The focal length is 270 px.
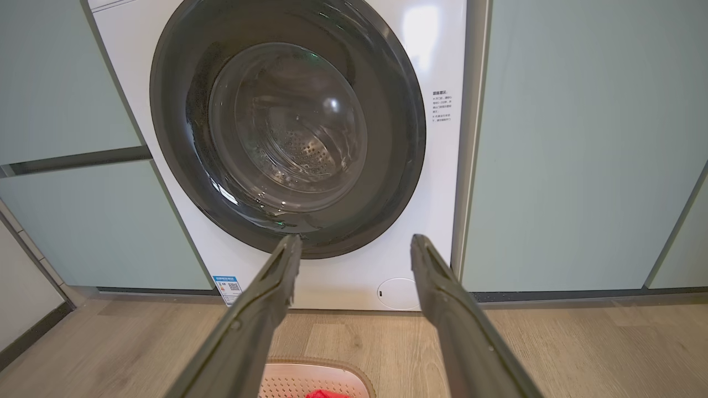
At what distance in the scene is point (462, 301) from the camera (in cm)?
7.3

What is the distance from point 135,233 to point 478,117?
2.767 ft

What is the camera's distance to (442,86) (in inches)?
17.37

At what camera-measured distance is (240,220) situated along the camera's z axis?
583 millimetres

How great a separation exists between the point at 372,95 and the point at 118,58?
1.523 feet

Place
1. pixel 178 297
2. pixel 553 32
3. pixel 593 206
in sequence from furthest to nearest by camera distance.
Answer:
1. pixel 178 297
2. pixel 593 206
3. pixel 553 32

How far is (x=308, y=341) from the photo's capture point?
2.216ft

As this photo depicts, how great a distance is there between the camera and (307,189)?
0.572 meters

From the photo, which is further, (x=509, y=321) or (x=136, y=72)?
(x=509, y=321)

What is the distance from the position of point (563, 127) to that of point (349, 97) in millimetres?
375

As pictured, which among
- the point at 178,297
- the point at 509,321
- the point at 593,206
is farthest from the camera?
the point at 178,297

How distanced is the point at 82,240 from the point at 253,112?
0.674 m

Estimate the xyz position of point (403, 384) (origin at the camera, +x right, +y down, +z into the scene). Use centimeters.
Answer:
(10.8, 39.0, 56.0)

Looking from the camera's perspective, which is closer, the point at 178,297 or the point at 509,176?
the point at 509,176

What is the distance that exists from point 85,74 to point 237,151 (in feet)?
1.047

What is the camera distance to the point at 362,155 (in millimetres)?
500

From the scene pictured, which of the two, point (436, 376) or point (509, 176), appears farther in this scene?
point (436, 376)

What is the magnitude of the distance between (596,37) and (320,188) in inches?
20.64

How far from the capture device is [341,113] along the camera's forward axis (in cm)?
48.3

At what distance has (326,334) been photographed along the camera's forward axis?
2.253 ft

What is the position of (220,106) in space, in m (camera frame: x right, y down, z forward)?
(-0.241, -0.167, 0.500)

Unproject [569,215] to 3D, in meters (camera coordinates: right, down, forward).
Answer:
(0.438, 0.036, 0.535)

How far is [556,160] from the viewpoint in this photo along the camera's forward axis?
0.489m
